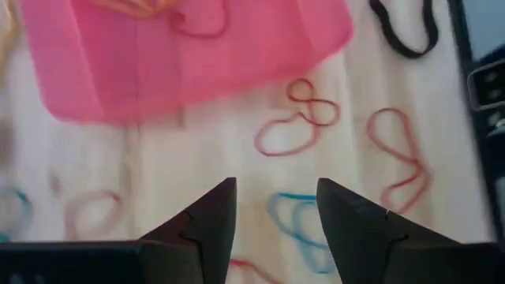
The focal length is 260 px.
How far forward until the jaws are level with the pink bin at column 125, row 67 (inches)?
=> Approx. 6.8 in.
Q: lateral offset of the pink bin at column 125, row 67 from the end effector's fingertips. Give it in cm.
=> That's 14.3 cm left.
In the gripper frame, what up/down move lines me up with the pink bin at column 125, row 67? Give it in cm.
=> Move 4.1 cm up.
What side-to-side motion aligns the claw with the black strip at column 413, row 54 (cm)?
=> Something like 17.0 cm right.
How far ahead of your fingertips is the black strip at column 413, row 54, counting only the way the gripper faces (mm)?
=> The black strip at column 413, row 54: 212 mm.
